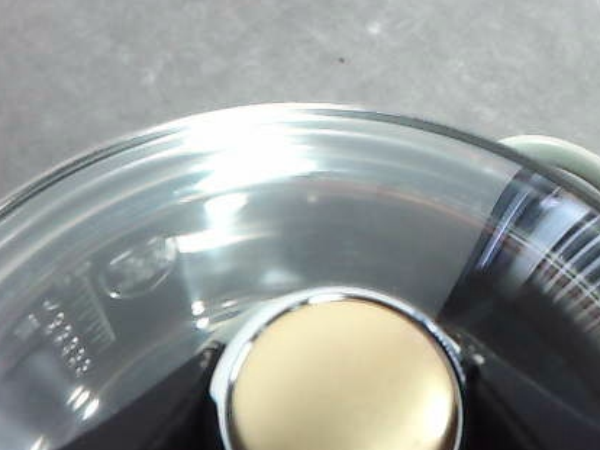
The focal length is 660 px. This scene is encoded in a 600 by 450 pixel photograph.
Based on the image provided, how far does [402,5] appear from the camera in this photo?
46.7cm

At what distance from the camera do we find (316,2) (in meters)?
0.47

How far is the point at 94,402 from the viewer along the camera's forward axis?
198 millimetres

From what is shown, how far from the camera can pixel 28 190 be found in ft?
0.64

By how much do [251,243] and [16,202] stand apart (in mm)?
68

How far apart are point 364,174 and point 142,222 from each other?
69mm

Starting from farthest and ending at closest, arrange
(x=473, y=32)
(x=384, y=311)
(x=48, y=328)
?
(x=473, y=32) → (x=48, y=328) → (x=384, y=311)

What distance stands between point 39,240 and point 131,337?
0.04m

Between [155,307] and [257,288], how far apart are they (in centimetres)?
3.1

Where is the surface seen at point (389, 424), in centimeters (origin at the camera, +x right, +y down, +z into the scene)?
(1.4, 3.1, 10.2)

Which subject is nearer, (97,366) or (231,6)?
(97,366)

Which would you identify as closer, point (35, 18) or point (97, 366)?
point (97, 366)

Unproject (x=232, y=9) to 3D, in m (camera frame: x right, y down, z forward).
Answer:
(-0.046, -0.148, 0.458)

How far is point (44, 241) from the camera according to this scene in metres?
0.19

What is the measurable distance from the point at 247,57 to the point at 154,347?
272mm

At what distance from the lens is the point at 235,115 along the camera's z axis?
0.686ft

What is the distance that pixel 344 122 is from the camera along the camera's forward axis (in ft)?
0.69

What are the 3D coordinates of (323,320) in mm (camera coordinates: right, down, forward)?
(4, 16, 111)

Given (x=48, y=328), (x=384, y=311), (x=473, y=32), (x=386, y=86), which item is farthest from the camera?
(x=473, y=32)

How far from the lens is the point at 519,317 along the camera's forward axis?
0.19 metres

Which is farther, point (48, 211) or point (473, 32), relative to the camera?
point (473, 32)

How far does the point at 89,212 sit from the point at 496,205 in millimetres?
121

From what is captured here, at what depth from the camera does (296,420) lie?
0.337ft
